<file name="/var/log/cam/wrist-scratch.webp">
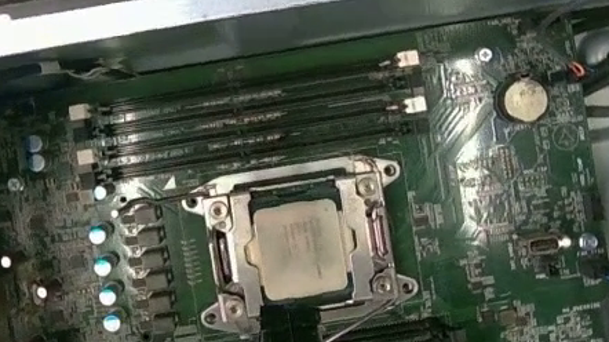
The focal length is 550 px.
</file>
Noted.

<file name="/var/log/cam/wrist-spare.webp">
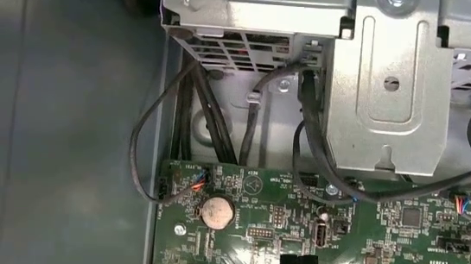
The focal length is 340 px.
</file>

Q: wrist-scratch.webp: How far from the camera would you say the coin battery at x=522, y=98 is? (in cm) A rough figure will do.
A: I'd say 25 centimeters.
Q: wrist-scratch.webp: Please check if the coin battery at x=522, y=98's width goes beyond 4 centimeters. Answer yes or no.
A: No.
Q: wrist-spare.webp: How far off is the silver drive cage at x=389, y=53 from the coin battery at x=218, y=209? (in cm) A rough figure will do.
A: It comes to 14 centimeters.
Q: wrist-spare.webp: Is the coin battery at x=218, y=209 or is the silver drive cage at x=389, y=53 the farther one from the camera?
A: Looks like the coin battery.
